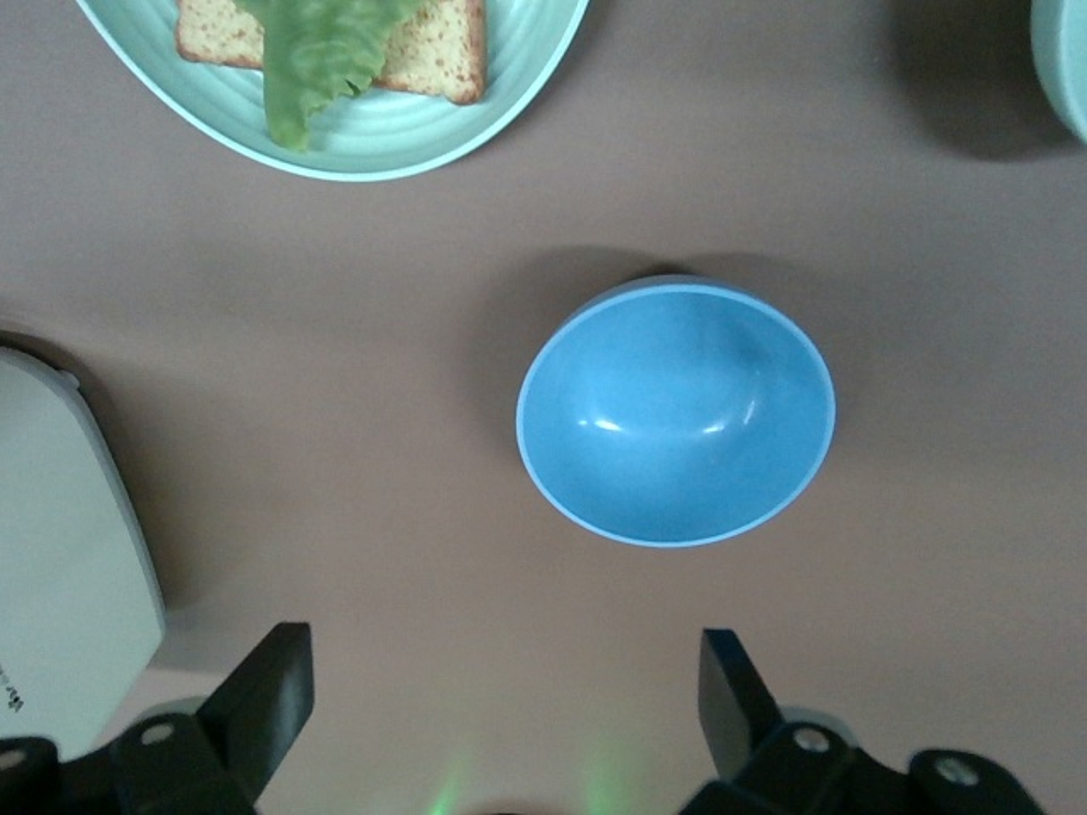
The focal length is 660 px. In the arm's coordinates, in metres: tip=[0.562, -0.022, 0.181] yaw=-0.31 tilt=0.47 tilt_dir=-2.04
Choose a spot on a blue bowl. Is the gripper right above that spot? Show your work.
Blue bowl: pixel (678, 413)
Going straight down, the gripper lands at: (550, 378)
Offset right in the picture ≈ 0.062 m
Offset up in the picture ≈ -0.035 m
Picture right, in the arm's axes = (cos(yaw), sin(yaw)) = (cos(-0.31), sin(-0.31)) = (0.952, -0.305)
Picture up, in the arm's axes = (-sin(yaw), cos(yaw)) = (0.305, 0.952)
Move = offset right · picture right + offset up · picture up = 0.062 · (0.952, -0.305) + (-0.035) · (0.305, 0.952) = (0.048, -0.052) m
Target = tip + move = (0.562, -0.022) + (0.048, -0.052) = (0.610, -0.074) m
Distance to move = √(0.048² + (-0.052)²) = 0.071 m
Lined up (within 0.02 m)? 0.071 ≥ 0.02, so no
